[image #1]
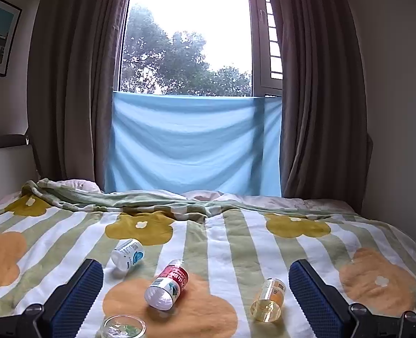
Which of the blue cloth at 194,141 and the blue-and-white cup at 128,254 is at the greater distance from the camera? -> the blue cloth
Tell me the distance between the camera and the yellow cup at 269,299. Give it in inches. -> approx. 13.1 inches
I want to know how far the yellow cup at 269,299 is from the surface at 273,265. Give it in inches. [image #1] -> approx. 8.3 inches
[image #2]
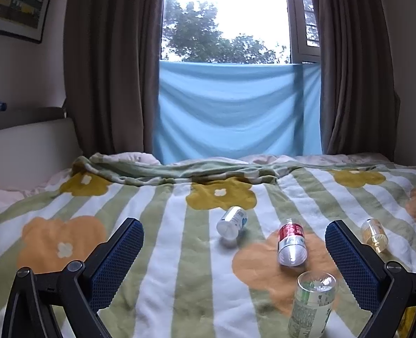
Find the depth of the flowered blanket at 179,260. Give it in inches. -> approx. 19.2 inches
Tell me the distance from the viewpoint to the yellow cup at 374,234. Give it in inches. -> approx. 15.5 inches
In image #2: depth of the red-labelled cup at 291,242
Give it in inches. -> approx. 17.4 inches
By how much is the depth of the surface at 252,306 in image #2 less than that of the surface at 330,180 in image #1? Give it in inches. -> 32.8 inches
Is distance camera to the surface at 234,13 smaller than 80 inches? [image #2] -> yep
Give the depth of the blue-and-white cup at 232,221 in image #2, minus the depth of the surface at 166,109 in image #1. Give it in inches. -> -28.8 inches
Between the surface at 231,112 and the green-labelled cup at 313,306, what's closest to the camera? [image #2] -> the green-labelled cup at 313,306
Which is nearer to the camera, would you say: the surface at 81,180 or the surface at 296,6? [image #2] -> the surface at 81,180
